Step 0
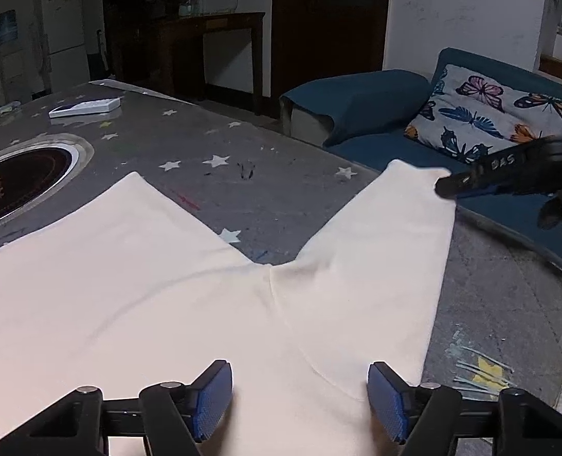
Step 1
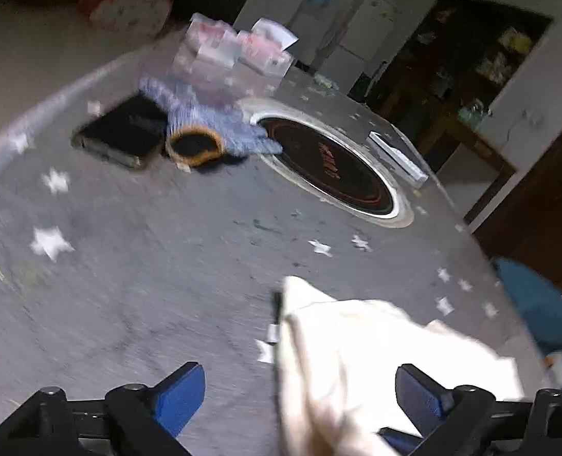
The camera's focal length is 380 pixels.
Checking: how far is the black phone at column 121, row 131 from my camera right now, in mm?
around 325 mm
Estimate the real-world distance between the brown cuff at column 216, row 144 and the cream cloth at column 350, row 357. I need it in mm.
around 216 mm
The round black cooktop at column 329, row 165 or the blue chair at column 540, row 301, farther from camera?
the blue chair
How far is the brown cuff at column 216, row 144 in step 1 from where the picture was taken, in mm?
around 336 mm
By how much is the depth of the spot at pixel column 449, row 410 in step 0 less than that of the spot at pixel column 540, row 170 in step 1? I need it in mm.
2011 mm
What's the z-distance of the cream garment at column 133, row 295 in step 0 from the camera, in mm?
around 224 mm
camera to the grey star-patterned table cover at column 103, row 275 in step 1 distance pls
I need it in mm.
around 210 mm
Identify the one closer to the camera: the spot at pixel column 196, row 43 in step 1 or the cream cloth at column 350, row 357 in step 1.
the cream cloth at column 350, row 357 in step 1
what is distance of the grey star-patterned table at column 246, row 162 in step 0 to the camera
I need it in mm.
around 404 mm
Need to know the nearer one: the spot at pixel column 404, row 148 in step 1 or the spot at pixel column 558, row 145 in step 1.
the spot at pixel column 404, row 148 in step 1
